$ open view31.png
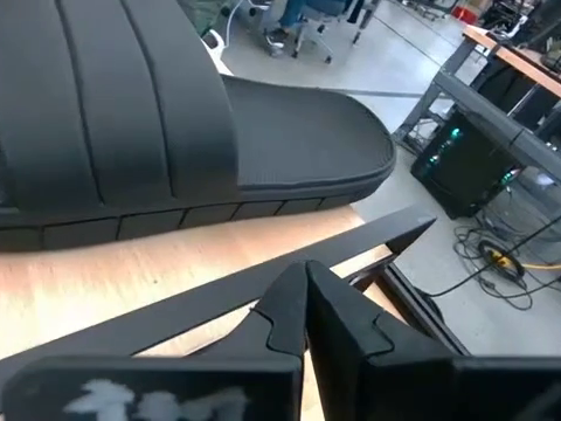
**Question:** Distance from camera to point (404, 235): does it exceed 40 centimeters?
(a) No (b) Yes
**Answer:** a

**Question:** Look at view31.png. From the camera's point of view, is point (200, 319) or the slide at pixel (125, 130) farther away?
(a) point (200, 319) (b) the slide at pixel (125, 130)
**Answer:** b

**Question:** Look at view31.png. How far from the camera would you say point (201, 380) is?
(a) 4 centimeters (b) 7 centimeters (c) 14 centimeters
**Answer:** a

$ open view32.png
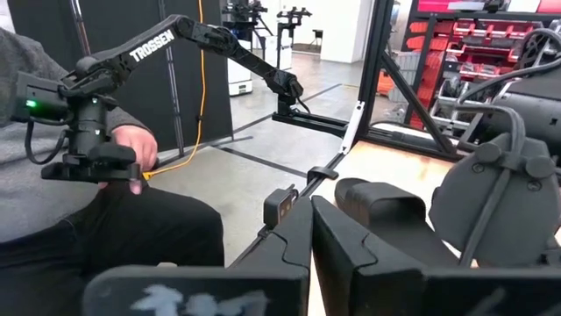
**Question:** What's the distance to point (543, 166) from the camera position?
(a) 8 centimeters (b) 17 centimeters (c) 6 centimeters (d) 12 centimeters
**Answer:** b

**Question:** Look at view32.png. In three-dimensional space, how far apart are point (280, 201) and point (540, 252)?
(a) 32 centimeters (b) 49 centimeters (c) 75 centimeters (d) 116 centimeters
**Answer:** a

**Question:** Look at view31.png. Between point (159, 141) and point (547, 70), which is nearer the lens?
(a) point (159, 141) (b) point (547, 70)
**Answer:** a

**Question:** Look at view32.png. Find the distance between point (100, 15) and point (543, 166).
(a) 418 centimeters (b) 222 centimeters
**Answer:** b

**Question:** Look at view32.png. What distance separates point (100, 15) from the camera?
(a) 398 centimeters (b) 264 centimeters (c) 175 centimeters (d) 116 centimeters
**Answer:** c

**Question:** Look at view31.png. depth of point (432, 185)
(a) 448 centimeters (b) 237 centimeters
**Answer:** b

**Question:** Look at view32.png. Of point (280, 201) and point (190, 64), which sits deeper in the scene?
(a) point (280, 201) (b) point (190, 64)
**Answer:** b

